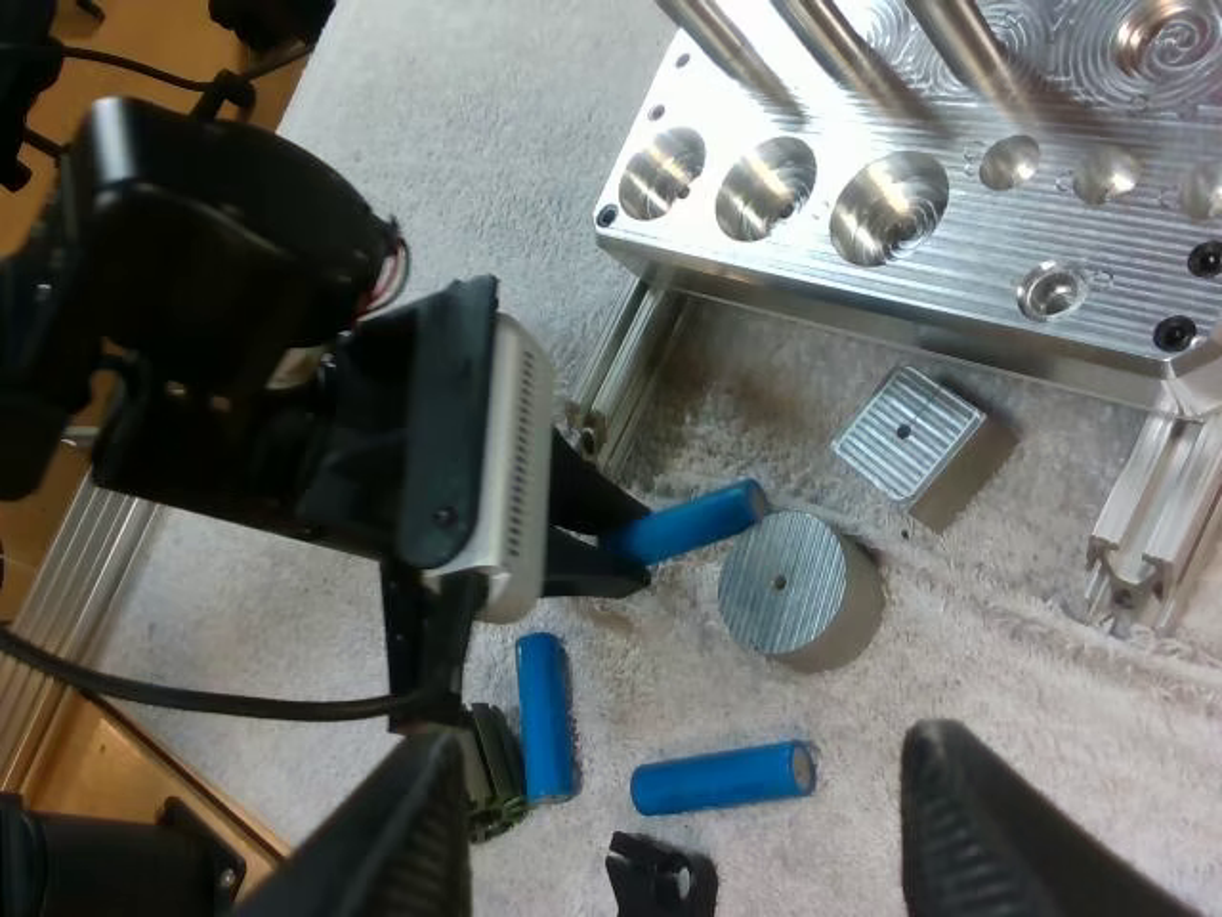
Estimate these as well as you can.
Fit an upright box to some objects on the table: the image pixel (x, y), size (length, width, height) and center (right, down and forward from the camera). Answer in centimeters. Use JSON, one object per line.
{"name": "round metal cylinder", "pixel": [795, 591], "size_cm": [4.8, 4.7, 2.8], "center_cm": [6.7, 4.7, 39.4]}

